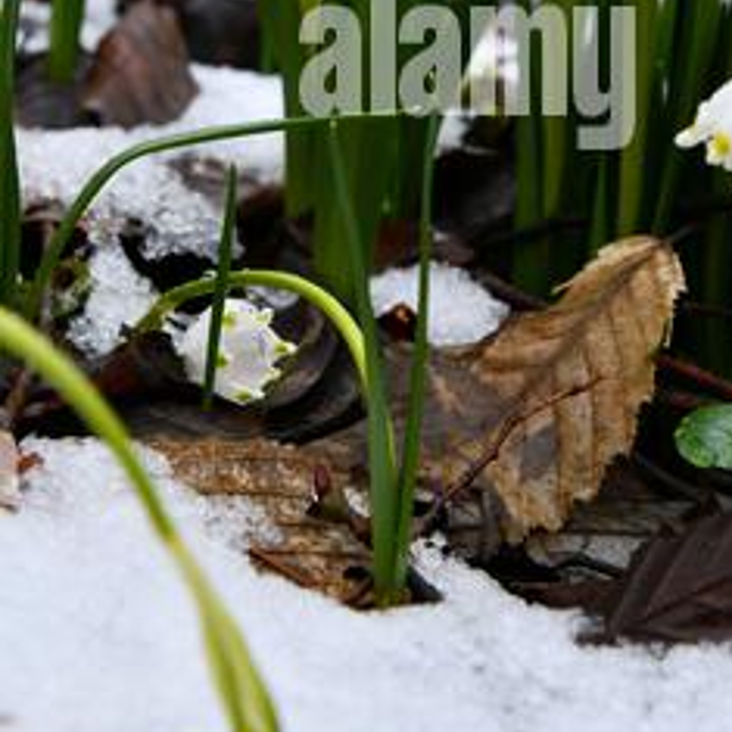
Question: Depth estimate for the dry brown leaf at (556,390), please. Give it in mm. Reply in plain English.
Answer: The dry brown leaf at (556,390) is at a depth of 553 millimetres.

Question: which is deeper the point at (138,82) or the point at (216,468)
Reply in plain English.
Answer: Of the pair the point at (138,82) and the point at (216,468), the one farther out is the point at (138,82).

Question: Depth to the green stem at (378,390), please. Give it in mm. Reply in plain English.
Answer: The distance from the camera to the green stem at (378,390) is 502 millimetres.

Question: What is the true 3D distance from the point at (60,605) to the green stem at (378,390), in mm? Reply in plain English.
Answer: The actual distance between the point at (60,605) and the green stem at (378,390) is close to 65 millimetres.

Question: How far is the point at (60,605) from where the picture was taken, in mm? Reply in plain English.
Answer: The camera's distance to the point at (60,605) comes out to 492 millimetres.

Question: does the point at (580,527) sit further than 340 millimetres away from the lens
Answer yes or no.
Answer: Yes

